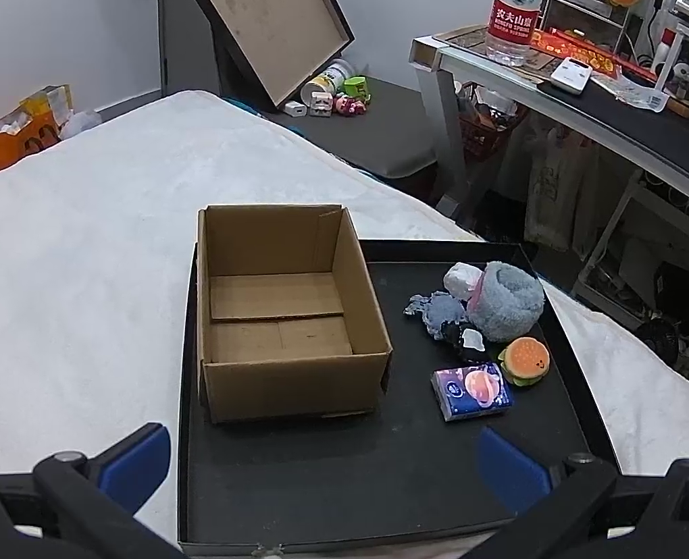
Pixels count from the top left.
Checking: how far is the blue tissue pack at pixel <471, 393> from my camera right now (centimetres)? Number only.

46.8

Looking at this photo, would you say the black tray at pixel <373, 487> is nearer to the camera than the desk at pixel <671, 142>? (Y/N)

Y

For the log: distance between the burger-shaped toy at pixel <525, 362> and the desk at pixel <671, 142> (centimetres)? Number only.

34.9

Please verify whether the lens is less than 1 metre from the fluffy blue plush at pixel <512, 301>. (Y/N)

Y

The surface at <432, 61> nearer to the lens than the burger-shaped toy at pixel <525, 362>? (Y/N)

N

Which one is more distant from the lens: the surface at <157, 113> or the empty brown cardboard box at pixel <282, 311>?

surface at <157, 113>

